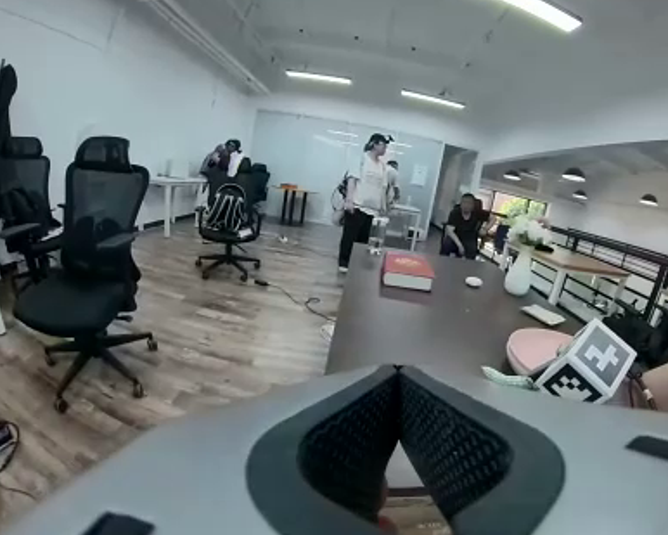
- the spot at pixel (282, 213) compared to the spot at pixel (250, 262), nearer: the spot at pixel (250, 262)
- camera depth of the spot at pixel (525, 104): 330 cm
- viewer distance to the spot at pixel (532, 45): 218 cm
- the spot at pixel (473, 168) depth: 499 cm
